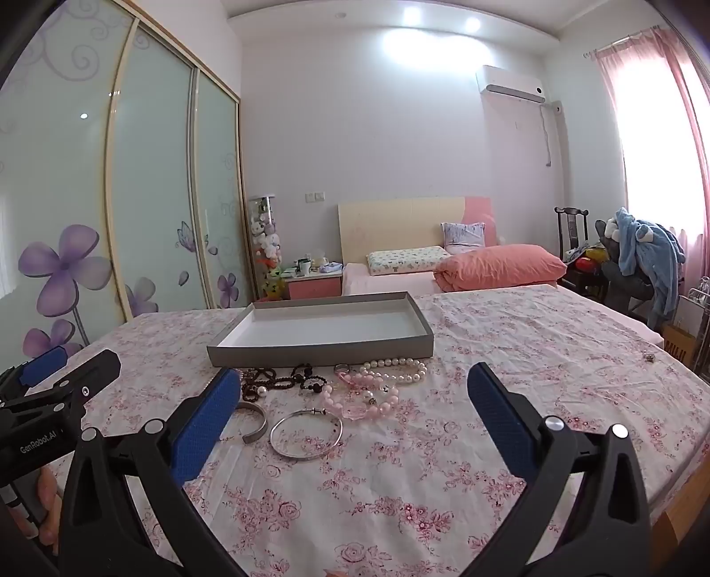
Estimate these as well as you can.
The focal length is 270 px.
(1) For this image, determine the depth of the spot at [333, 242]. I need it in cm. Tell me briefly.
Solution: Maybe 246 centimetres.
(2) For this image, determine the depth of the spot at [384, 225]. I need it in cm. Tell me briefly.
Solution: Maybe 236 centimetres.
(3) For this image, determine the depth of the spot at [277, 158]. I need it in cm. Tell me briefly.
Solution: Maybe 225 centimetres.
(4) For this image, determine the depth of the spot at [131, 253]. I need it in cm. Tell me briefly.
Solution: Maybe 95 centimetres.
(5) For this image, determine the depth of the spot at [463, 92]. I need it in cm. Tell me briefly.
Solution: Maybe 207 centimetres.
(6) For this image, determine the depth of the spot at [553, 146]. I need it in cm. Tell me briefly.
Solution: Maybe 219 centimetres.
